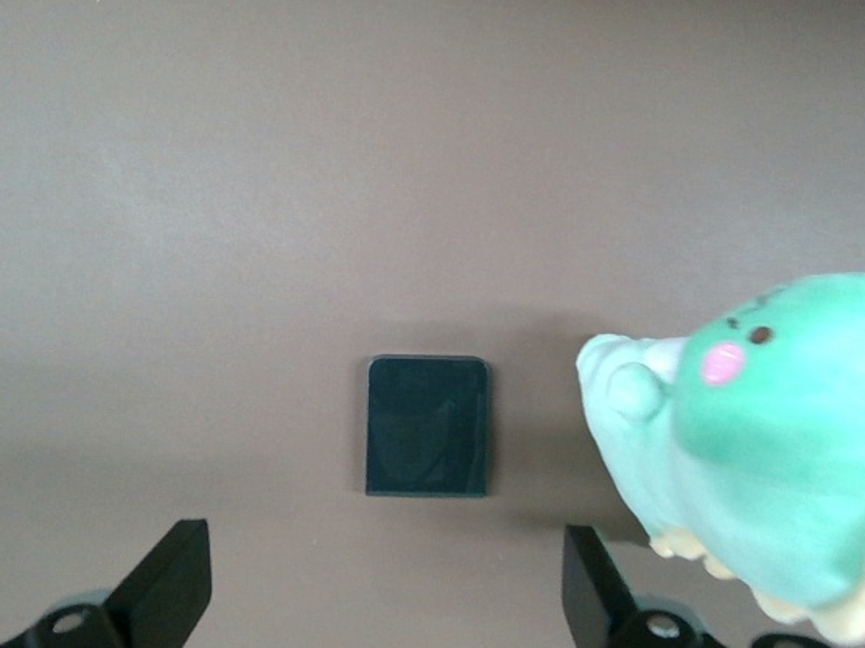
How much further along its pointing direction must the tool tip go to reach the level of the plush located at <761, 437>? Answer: 46 millimeters or so.
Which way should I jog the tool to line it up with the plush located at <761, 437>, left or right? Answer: Confirmed: right.
